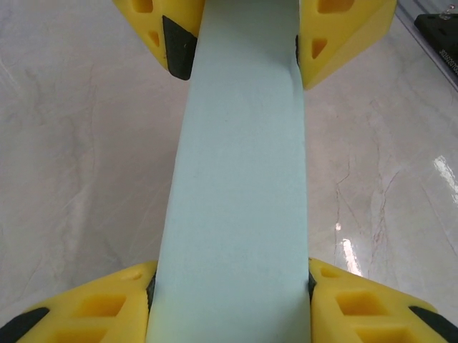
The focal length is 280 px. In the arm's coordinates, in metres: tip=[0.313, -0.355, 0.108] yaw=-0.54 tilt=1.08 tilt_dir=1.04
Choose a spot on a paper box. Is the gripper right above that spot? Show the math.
Paper box: at (240, 186)
Spot straight below the gripper: (227, 278)
Offset right in the image ≈ 0.004 m
Offset up in the image ≈ 0.017 m
Image right, in the arm's axes = (cos(yaw), sin(yaw)) = (cos(-0.54), sin(-0.54)) = (0.858, -0.514)
Image up, in the arm's axes = (-sin(yaw), cos(yaw)) = (0.514, 0.858)
Move = offset right × image right + offset up × image up = 0.004 × (0.858, -0.514) + 0.017 × (0.514, 0.858) = (0.012, 0.013) m
New position = tip + move = (0.313, -0.355) + (0.012, 0.013) = (0.325, -0.342) m
Distance to move = √(0.012² + 0.013²) = 0.018 m
Lined up (within 0.02 m)? 0.018 < 0.02, so yes
